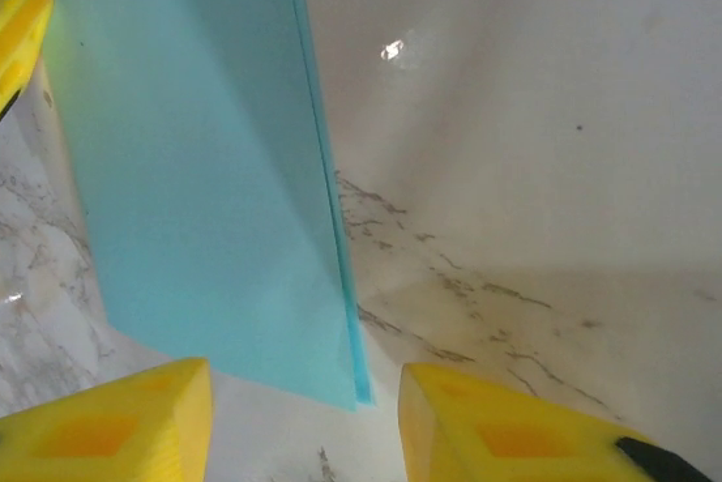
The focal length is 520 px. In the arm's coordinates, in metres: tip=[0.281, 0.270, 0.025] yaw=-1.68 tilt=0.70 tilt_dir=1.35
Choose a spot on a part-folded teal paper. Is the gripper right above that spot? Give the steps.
Part-folded teal paper: pixel (178, 50)
Where the gripper would land: (352, 348)
Gap right in the image ≈ -0.046 m
Gap up in the image ≈ 0.055 m
Image right, in the arm's axes = (cos(yaw), sin(yaw)) = (cos(-1.68), sin(-1.68)) = (-0.109, -0.994)
Image up, in the arm's axes = (-sin(yaw), cos(yaw)) = (0.994, -0.109)
Move = gap right * image right + gap up * image up = -0.046 * (-0.109, -0.994) + 0.055 * (0.994, -0.109) = (0.060, 0.040) m
New position = tip + move = (0.281, 0.270) + (0.060, 0.040) = (0.341, 0.310) m
Distance to move = sqrt(0.060^2 + 0.040^2) = 0.072 m
Lined up (within 0.02 m)? 0.072 >= 0.02, so no
